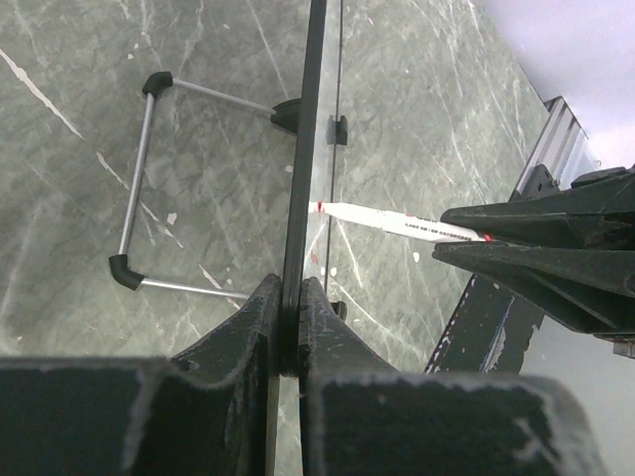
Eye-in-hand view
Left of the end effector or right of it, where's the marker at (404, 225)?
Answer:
right
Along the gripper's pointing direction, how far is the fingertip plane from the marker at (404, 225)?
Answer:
47 mm
